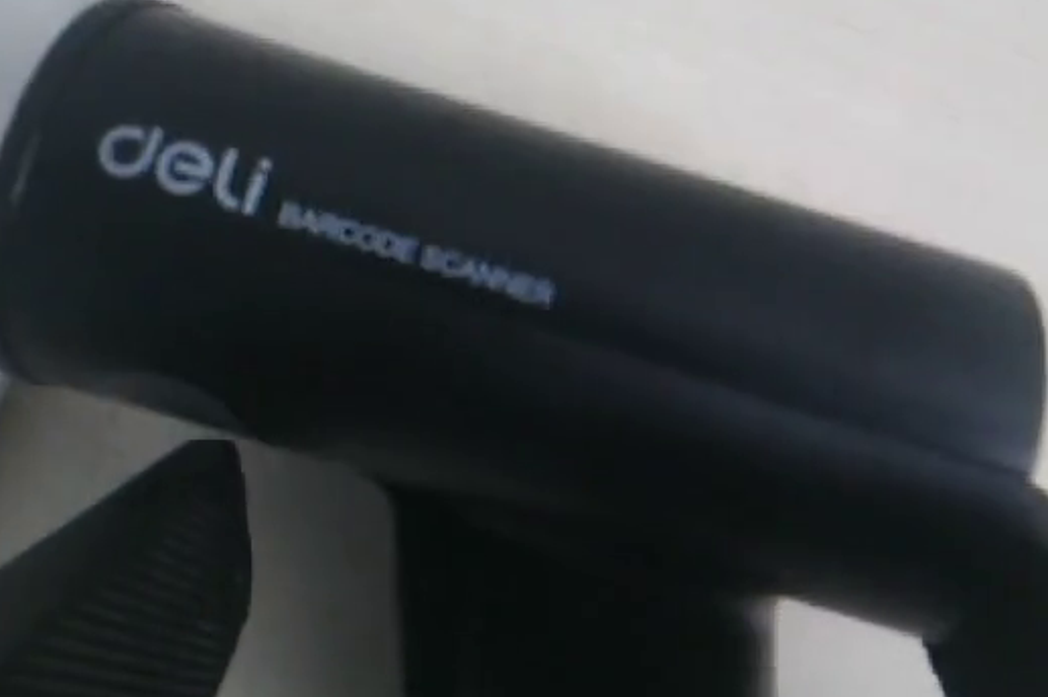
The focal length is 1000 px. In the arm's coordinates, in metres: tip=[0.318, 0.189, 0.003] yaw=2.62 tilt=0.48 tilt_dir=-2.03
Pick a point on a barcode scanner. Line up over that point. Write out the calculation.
Barcode scanner: at (655, 400)
Spot straight below the gripper: (574, 504)
Offset right in the picture: about 0.007 m
Offset up in the picture: about 0.014 m
Picture right, in the arm's axes = (cos(yaw), sin(yaw)) = (cos(2.62), sin(2.62)) = (-0.867, 0.498)
Picture up, in the arm's axes = (-sin(yaw), cos(yaw)) = (-0.498, -0.867)
Move = offset right * picture right + offset up * picture up = 0.007 * (-0.867, 0.498) + 0.014 * (-0.498, -0.867) = (-0.013, -0.009) m
Target = tip + move = (0.318, 0.189) + (-0.013, -0.009) = (0.305, 0.180) m
Length of the move = sqrt((-0.013)^2 + (-0.009)^2) = 0.016 m
Already lined up (within 0.02 m)? 0.016 < 0.02, so yes
